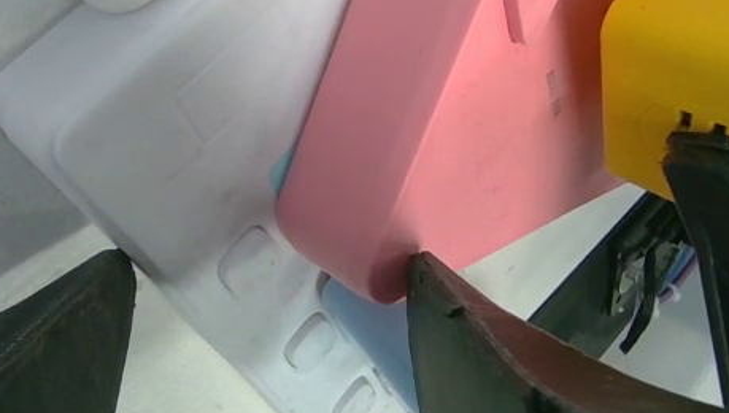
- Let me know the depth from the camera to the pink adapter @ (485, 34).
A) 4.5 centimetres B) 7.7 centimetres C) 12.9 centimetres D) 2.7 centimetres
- C)
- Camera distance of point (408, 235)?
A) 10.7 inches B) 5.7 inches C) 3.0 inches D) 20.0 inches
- B)
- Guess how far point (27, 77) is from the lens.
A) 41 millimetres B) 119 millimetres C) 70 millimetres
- B)
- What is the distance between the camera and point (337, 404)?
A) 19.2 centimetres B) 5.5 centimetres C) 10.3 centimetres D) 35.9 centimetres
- A)
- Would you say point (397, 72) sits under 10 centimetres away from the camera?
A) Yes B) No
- B)
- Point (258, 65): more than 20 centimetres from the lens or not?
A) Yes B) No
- B)
